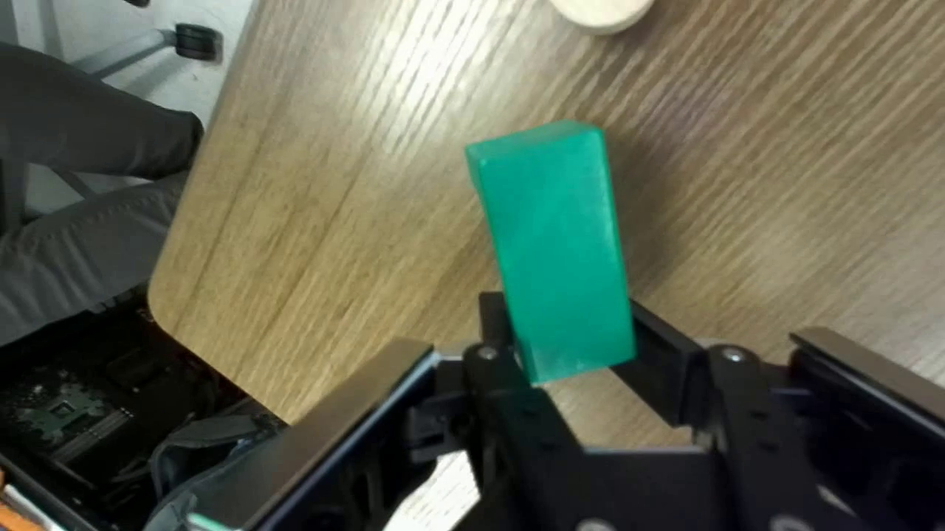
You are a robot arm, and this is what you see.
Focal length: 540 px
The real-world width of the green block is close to 3.0 centimeters.
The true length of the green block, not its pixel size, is 6.4 centimeters.
